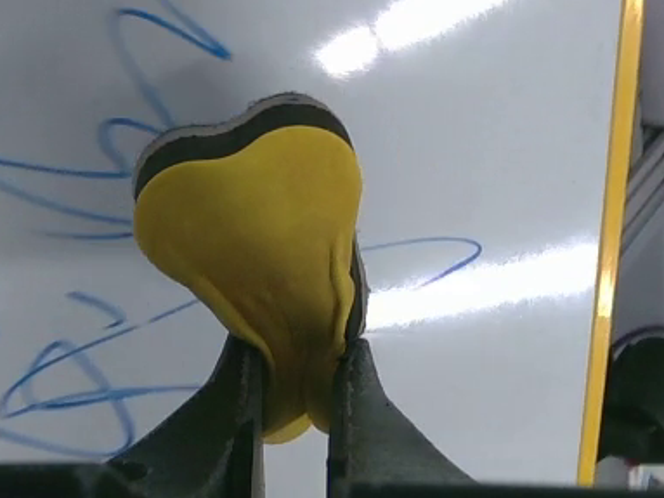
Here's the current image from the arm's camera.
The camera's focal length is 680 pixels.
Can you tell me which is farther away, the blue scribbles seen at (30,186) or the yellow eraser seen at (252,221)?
the blue scribbles
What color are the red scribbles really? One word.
Blue.
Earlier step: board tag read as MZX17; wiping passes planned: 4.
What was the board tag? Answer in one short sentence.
The board tag was MZX17.
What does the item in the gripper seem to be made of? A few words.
Soft foam, with a darker layer.
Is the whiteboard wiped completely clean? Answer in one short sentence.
No, there are still marker lines on it.
